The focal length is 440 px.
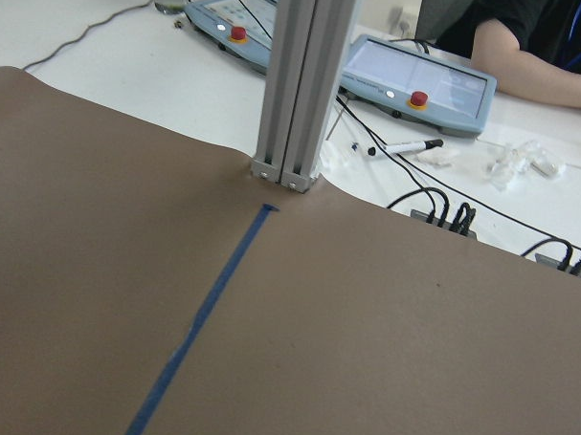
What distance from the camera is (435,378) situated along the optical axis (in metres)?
0.36

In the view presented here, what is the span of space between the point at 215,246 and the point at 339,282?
0.391 feet

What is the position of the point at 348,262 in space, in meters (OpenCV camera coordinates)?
(0.056, 0.043, 0.424)

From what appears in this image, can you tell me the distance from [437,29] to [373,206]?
995 mm

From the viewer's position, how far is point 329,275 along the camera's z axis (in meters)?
0.41

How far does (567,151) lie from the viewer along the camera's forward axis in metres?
0.81

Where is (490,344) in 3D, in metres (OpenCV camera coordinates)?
(0.176, 0.112, 0.387)

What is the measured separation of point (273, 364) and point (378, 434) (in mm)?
92

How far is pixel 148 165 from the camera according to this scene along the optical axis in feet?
1.55

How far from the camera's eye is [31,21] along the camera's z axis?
0.83 m

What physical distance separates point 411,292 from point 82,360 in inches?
11.04

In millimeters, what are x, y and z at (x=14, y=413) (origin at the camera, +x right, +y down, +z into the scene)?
(-184, 131, 297)

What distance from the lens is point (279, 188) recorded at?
472 mm

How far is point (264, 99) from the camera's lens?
0.41 metres

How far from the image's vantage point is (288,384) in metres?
0.34

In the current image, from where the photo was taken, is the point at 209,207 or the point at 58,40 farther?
the point at 58,40

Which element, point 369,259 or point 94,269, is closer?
point 94,269

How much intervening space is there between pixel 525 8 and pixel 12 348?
1.00 metres

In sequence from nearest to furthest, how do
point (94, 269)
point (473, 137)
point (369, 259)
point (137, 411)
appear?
point (137, 411), point (94, 269), point (369, 259), point (473, 137)

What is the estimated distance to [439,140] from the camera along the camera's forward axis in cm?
73.6

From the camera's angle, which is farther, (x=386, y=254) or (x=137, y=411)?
(x=386, y=254)

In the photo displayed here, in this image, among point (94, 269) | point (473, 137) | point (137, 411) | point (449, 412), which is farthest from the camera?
point (473, 137)

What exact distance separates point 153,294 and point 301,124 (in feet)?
0.65
